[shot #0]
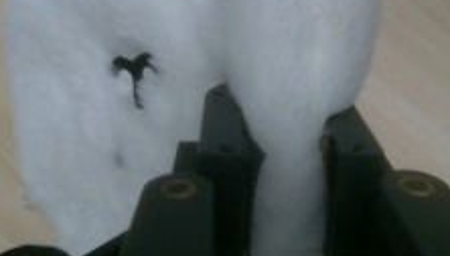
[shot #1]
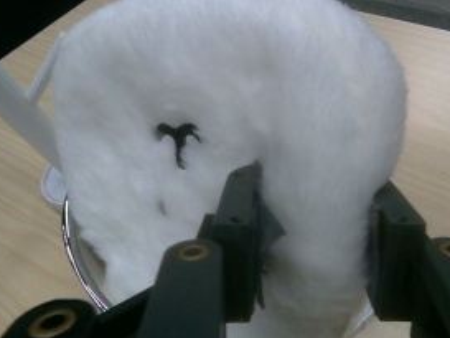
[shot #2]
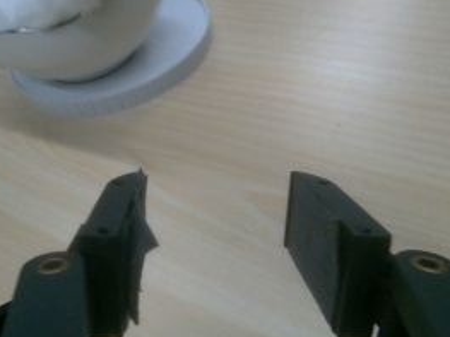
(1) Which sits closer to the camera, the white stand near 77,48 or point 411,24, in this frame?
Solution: white stand near 77,48
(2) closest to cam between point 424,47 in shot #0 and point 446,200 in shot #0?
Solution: point 446,200 in shot #0
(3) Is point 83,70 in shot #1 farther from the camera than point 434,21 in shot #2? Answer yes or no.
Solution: No
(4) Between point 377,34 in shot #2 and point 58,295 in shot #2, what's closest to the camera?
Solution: point 58,295 in shot #2
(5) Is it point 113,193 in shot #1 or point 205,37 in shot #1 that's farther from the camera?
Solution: point 113,193 in shot #1
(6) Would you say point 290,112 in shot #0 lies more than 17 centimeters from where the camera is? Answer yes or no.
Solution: No
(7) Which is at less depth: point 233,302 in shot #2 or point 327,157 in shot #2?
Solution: point 233,302 in shot #2
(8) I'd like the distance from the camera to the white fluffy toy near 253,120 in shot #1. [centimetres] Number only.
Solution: 9.4
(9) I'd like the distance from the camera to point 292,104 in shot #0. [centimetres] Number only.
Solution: 8.5
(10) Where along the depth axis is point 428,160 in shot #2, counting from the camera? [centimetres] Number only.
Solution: 20.6
